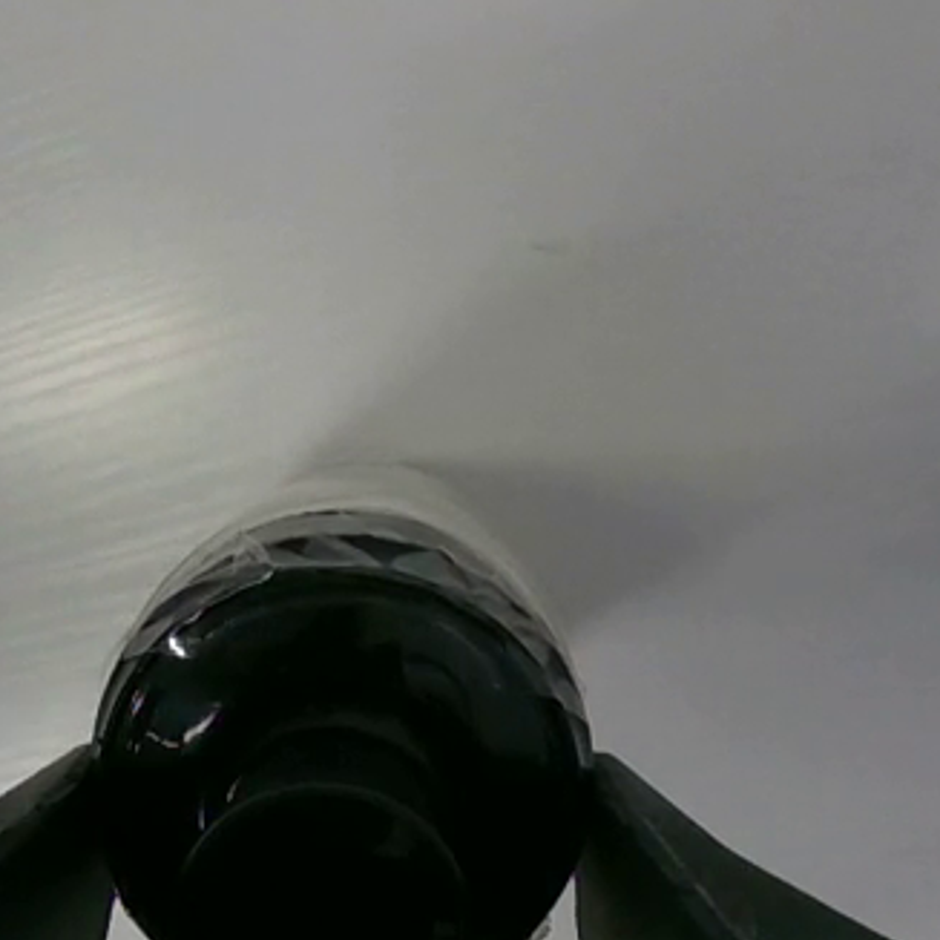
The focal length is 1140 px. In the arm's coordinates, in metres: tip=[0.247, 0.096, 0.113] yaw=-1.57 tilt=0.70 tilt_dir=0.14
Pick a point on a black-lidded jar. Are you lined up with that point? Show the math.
Black-lidded jar: at (334, 671)
Where the gripper would land if lowered straight down: (346, 777)
Error right in the image: about 0.002 m
Error up in the image: about 0.019 m
Image right, in the arm's axes = (cos(yaw), sin(yaw)) = (cos(-1.57), sin(-1.57)) = (0.001, -1.000)
Image up, in the arm's axes = (-sin(yaw), cos(yaw)) = (1.000, 0.001)
Move = error right * image right + error up * image up = 0.002 * (0.001, -1.000) + 0.019 * (1.000, 0.001) = (0.019, -0.002) m
New position = tip + move = (0.247, 0.096) + (0.019, -0.002) = (0.266, 0.094) m
Distance to move = sqrt(0.019^2 + (-0.002)^2) = 0.019 m
Lined up (within 0.02 m)? 0.019 < 0.02, so yes
